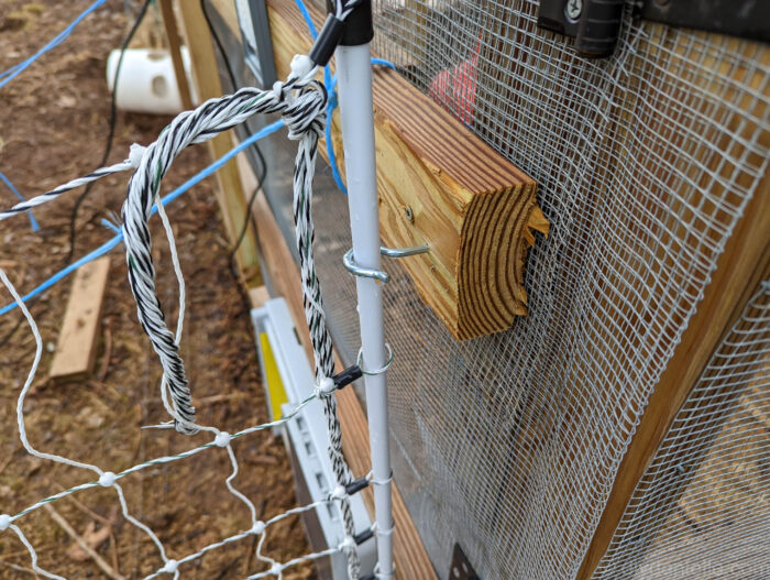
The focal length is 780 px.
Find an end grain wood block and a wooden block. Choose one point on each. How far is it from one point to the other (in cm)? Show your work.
End grain wood block: pixel (453, 210), depth ≈ 41.3 cm
Wooden block: pixel (81, 323), depth ≈ 165.3 cm
Gap across the image ≈ 69.2 cm
Depth gap = 165.3 − 41.3 = 124.0 cm
Straight-line distance = √(gap across the image² + depth gap²) = √(69.2² + 124.0²) = 142.0 cm
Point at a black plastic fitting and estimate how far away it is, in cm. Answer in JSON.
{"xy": [327, 41], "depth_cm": 36.6}
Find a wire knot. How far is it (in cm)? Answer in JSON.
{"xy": [306, 111], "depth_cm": 40.9}
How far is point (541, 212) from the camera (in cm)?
41.7
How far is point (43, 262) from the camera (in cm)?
189.0
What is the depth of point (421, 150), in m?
0.44
